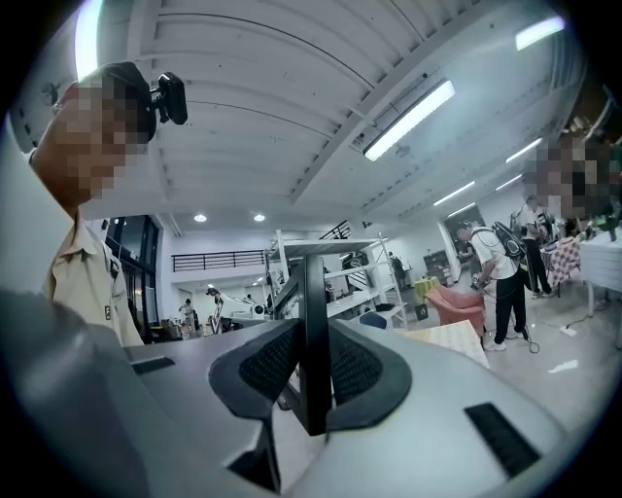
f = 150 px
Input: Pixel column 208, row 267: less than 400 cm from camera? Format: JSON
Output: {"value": false}
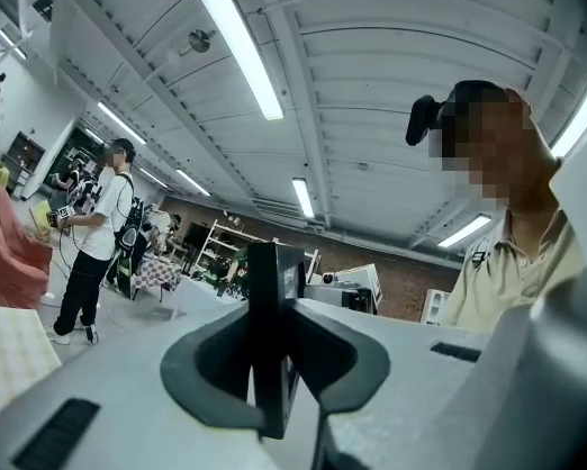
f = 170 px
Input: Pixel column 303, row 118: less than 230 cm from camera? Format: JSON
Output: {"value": true}
